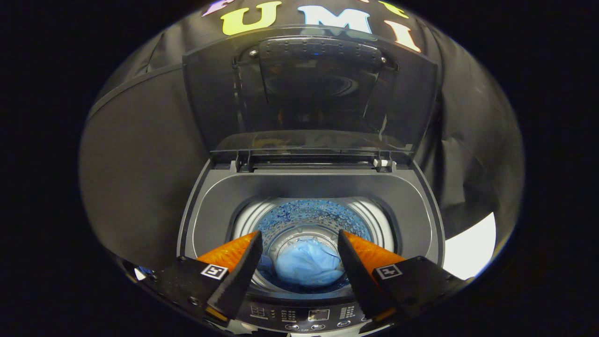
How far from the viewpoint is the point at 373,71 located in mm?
131

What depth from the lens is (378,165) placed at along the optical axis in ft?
0.771

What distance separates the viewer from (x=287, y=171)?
0.242 metres

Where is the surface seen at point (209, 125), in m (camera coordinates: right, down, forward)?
(-0.155, -0.094, 0.207)

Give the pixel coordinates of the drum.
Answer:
[323,220]

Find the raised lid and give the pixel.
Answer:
[311, 93]

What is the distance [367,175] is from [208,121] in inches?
10.82

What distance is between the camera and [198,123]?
0.203m

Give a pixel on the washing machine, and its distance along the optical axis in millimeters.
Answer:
(309, 187), 253 millimeters

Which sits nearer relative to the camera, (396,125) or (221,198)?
(396,125)

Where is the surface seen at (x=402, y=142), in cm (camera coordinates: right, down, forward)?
(16.8, -6.2, 21.5)

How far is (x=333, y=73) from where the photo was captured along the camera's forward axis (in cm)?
14.4

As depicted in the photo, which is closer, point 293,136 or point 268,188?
point 293,136

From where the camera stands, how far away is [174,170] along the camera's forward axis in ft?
0.594

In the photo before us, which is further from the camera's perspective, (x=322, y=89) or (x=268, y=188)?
(x=268, y=188)

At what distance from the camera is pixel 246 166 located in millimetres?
249

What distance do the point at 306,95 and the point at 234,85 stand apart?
10.1 centimetres

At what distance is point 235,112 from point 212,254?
0.208 meters

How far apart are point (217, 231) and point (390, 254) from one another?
234 mm

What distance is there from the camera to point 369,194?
25.5cm
